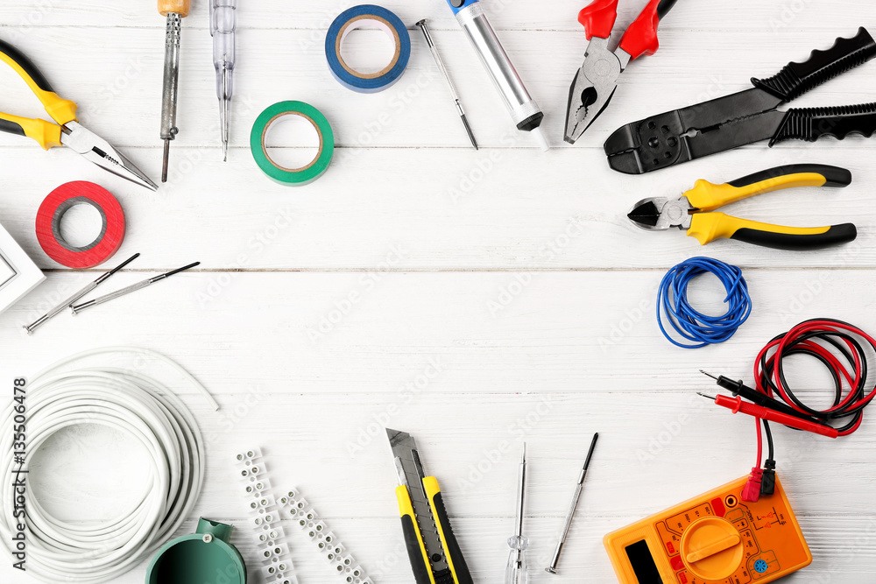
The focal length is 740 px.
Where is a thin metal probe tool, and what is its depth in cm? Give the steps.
Location: (571, 510)
Edge pixels: (550, 573), (597, 432)
Span in the image = sqrt((597 - 550)^2 + (573 - 432)^2) = 149 px
True span ≈ 10.3 cm
Distance = focal length * true span / span in the image = 740 * 10.3 / 149 = 51.2 cm
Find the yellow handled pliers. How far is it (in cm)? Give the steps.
Location: (745, 229)
Edge pixels: (627, 215), (851, 224)
Span in the image = sqrt((851 - 627)^2 + (224 - 215)^2) = 224 px
True span ≈ 15.7 cm
Distance = focal length * true span / span in the image = 740 * 15.7 / 224 = 51.9 cm
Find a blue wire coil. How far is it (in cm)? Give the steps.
Location: (692, 316)
Edge pixels: (657, 315), (747, 292)
Span in the image = sqrt((747 - 657)^2 + (315 - 292)^2) = 93 px
True span ≈ 6.6 cm
Distance = focal length * true span / span in the image = 740 * 6.6 / 93 = 52.5 cm
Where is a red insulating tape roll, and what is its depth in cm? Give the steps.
Location: (62, 207)
Edge pixels: (37, 218), (123, 230)
Span in the image = sqrt((123 - 37)^2 + (230 - 218)^2) = 87 px
True span ≈ 6.1 cm
Distance = focal length * true span / span in the image = 740 * 6.1 / 87 = 51.9 cm
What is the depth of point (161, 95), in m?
0.53
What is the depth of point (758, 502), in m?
0.50
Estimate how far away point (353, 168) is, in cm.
52.8
